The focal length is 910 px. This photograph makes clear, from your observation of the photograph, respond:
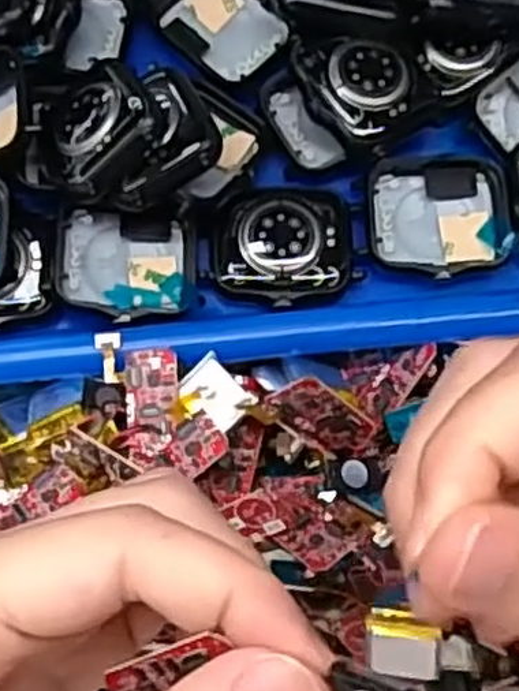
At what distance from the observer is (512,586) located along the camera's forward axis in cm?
14.7

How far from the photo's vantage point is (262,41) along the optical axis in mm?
293

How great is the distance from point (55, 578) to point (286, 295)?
5.46 inches

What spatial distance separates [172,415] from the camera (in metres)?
0.232

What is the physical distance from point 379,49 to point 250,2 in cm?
5.1

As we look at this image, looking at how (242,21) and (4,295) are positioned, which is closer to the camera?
(4,295)

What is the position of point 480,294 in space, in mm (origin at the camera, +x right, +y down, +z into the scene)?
(64, -15, 272)

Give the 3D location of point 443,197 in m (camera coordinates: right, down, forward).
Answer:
(0.057, -0.046, 0.285)

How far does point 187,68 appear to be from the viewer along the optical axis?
0.920 feet

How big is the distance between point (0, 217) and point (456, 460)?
0.535 feet

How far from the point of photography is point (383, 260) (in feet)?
0.894

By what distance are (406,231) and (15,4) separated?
0.450 feet

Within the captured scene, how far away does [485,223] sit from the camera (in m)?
0.282

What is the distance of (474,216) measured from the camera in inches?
11.13

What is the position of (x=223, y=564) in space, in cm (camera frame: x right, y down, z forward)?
(-0.6, 3.5, 14.6)

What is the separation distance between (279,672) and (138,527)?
0.104ft

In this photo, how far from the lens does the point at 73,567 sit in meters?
0.144

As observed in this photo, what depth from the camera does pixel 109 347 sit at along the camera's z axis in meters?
0.238

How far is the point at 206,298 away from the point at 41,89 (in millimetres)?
82
